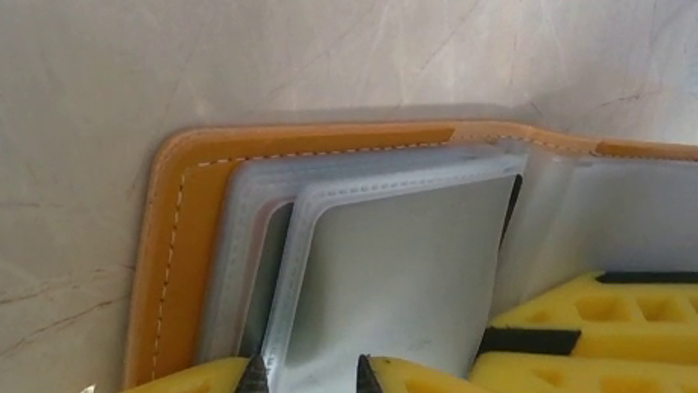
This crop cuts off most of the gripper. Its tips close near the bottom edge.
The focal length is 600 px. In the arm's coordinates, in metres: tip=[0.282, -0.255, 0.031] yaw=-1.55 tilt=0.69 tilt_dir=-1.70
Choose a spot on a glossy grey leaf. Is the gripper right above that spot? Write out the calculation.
Glossy grey leaf: at (395, 268)
Spot straight below the gripper: (296, 375)
Gap right in the image ≈ 0.020 m
Gap up in the image ≈ 0.012 m
Image right, in the arm's axes = (cos(yaw), sin(yaw)) = (cos(-1.55), sin(-1.55)) = (0.021, -1.000)
Image up, in the arm's axes = (-sin(yaw), cos(yaw)) = (1.000, 0.021)
Move = gap right * image right + gap up * image up = 0.020 * (0.021, -1.000) + 0.012 * (1.000, 0.021) = (0.012, -0.020) m
Goal = tip + move = (0.282, -0.255) + (0.012, -0.020) = (0.294, -0.275) m
Distance to move = sqrt(0.012^2 + (-0.020)^2) = 0.023 m
Lined up (within 0.02 m)? 0.023 >= 0.02, so no
